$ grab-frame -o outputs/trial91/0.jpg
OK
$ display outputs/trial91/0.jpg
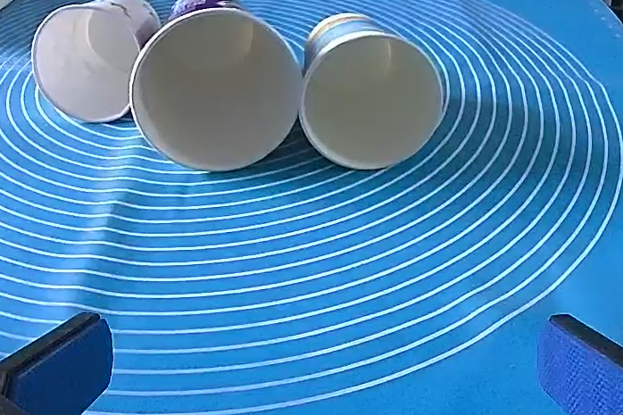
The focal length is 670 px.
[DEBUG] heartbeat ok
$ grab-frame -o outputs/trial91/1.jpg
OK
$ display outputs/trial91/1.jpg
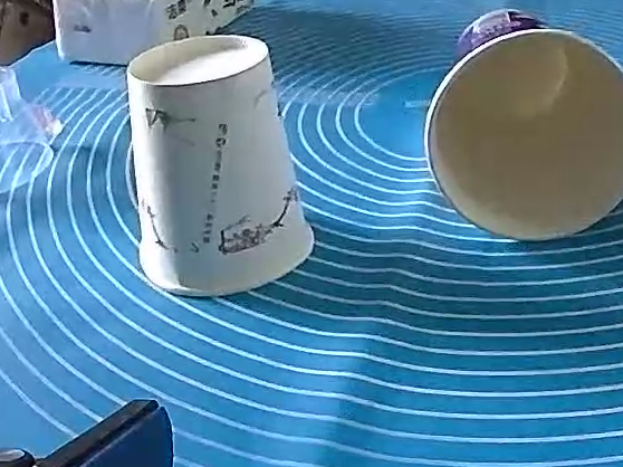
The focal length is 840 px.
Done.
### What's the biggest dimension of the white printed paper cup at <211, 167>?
around 9 centimetres

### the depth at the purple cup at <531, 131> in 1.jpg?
I'd say 30 centimetres.

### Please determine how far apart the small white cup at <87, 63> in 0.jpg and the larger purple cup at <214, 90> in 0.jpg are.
About 9 centimetres, straight-line.

